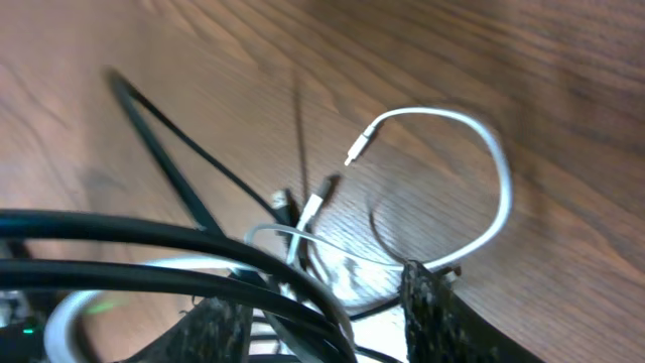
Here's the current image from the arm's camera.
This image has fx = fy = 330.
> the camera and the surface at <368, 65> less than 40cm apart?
yep
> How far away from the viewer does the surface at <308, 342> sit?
Around 8.7cm.
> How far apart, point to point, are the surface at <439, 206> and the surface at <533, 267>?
The distance is about 5.8cm.
